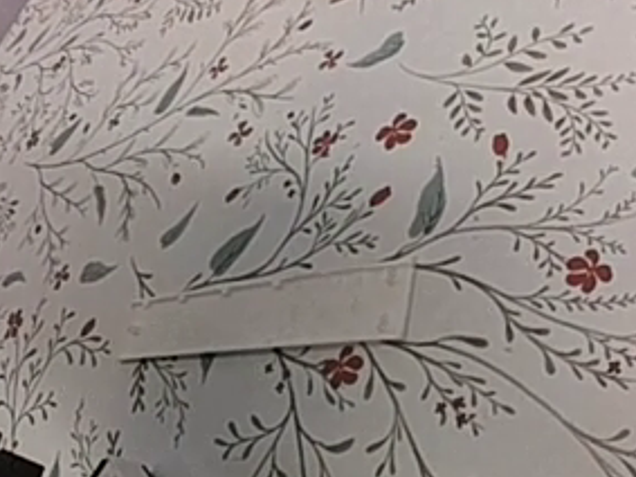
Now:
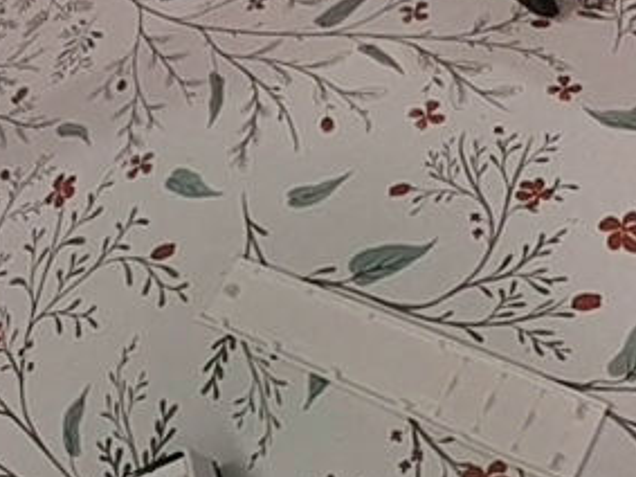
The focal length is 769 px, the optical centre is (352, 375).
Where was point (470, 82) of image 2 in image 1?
[265, 93]
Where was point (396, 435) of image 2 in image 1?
[268, 368]
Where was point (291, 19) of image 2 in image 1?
[138, 120]
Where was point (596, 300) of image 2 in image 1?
[387, 191]
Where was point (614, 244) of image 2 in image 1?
[390, 144]
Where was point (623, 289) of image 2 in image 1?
[405, 172]
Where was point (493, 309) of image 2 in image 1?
[314, 240]
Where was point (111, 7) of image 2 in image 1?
[19, 179]
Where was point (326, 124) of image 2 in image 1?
[175, 179]
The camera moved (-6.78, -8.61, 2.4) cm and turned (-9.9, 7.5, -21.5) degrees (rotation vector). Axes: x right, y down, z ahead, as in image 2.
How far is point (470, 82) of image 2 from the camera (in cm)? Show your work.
In image 1: (265, 93)
Lens distortion: too large to triangulate
Estimated depth ≈ 28.6 cm
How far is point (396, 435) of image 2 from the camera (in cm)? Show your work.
In image 1: (268, 368)
Lens distortion: small
With the camera's turn undone = (268, 368) rotated by (9.9, -7.5, 21.5) degrees = (198, 184)
Disparity in y = 184 - 435 = -251 px
Pixels from centre = 184 - 375 = -191 px
Depth = (focal length * move down - pixels from centre * move ahead) / disparity = (769 * (-8.61) - (-191) * 2.4) / (-251) = (-6621.09 - (-458.4)) / (-251) = -6162.69 / (-251) = 24.6 cm
